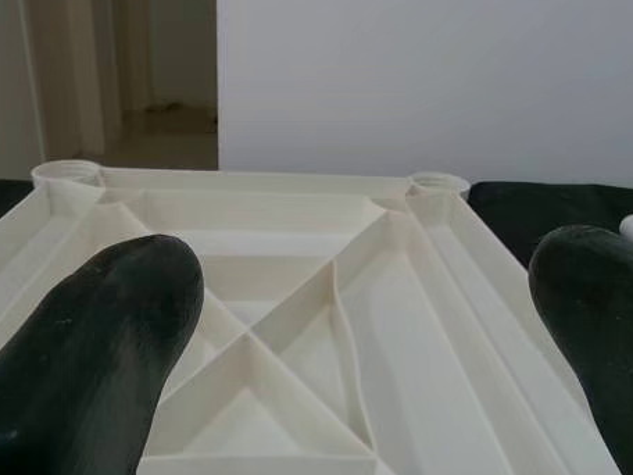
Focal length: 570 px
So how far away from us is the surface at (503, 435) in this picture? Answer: 24.7 cm.
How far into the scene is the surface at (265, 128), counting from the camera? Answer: 56.3 cm.
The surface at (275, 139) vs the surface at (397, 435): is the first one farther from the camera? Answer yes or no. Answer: Yes.
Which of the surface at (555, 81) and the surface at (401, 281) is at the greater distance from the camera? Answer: The surface at (555, 81).
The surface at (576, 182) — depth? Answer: 60.5 cm.
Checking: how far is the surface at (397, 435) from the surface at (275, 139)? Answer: 37.7 cm.
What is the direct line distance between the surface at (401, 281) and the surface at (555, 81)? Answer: 31.7 cm.
